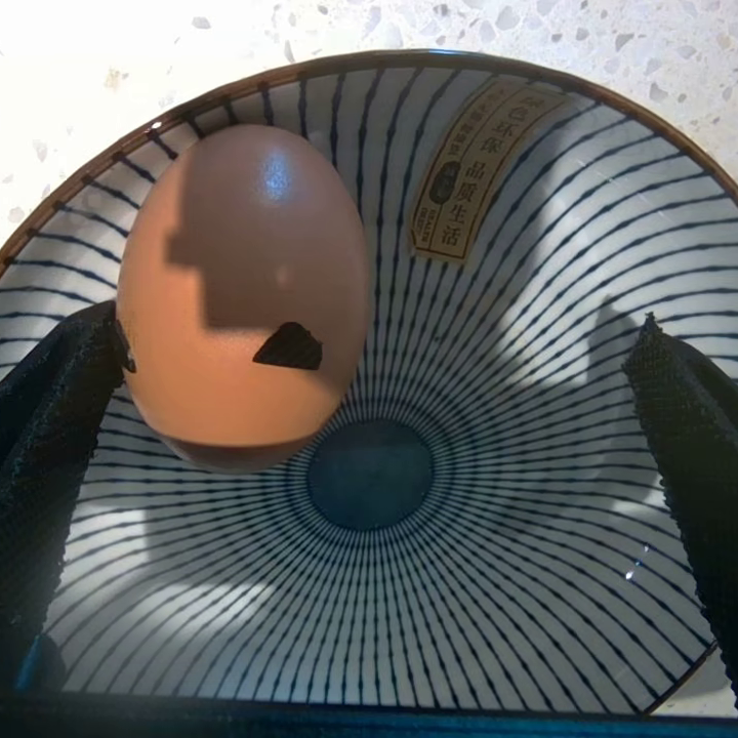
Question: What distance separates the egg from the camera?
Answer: About 9.5 cm.

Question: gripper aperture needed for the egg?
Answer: About 4.0 cm.

